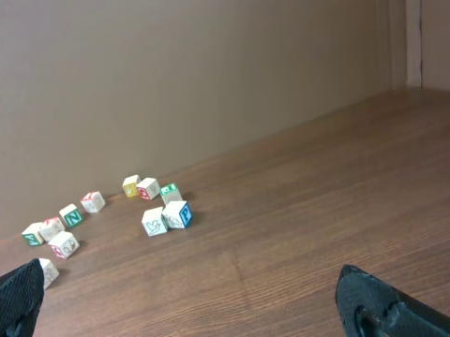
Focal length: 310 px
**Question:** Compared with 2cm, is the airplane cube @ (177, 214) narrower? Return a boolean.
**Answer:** False

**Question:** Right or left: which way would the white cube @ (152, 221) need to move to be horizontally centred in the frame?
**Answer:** Right.

